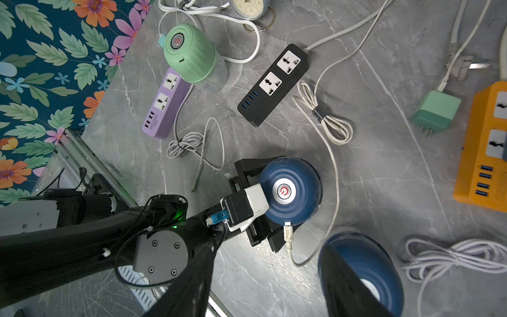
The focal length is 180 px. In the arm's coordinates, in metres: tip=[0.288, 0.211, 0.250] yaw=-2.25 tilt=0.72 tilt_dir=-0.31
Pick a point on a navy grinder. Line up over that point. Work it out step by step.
Navy grinder: pixel (299, 209)
Where the gripper would land: (302, 212)
Offset right in the picture ≈ 0.006 m
Offset up in the picture ≈ 0.014 m
Picture right, in the arm's axes = (cos(yaw), sin(yaw)) = (cos(-2.25), sin(-2.25)) = (-0.628, -0.778)
Picture up, in the arm's axes = (-sin(yaw), cos(yaw)) = (0.778, -0.628)
Move = offset right · picture right + offset up · picture up = 0.006 · (-0.628, -0.778) + 0.014 · (0.778, -0.628) = (0.007, -0.013) m
Target = tip + move = (0.288, 0.211) + (0.007, -0.013) = (0.295, 0.198) m
Distance to move = √(0.007² + (-0.013)²) = 0.015 m
Lined up before moving (within 0.02 m)? 0.015 < 0.02, so yes
